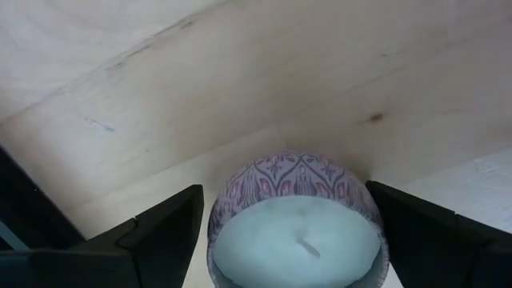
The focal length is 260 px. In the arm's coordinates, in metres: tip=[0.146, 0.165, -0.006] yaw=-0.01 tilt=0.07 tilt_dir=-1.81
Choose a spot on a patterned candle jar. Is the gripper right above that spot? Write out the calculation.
Patterned candle jar: pixel (296, 219)
Spot straight below the gripper: (282, 191)
Offset right in the picture ≈ 0.003 m
Offset up in the picture ≈ 0.007 m, ignoring height (the point only appears below the landing spot because of the viewpoint)
Picture right, in the arm's axes = (cos(yaw), sin(yaw)) = (cos(-0.01), sin(-0.01)) = (1.000, -0.010)
Picture up, in the arm's axes = (-sin(yaw), cos(yaw)) = (0.010, 1.000)
Move = offset right * picture right + offset up * picture up = 0.003 * (1.000, -0.010) + 0.007 * (0.010, 1.000) = (0.003, 0.007) m
Target = tip + move = (0.146, 0.165) + (0.003, 0.007) = (0.149, 0.172) m
Length of the move = sqrt(0.003^2 + 0.007^2) = 0.008 m
Lined up (within 0.02 m)? 0.008 < 0.02, so yes
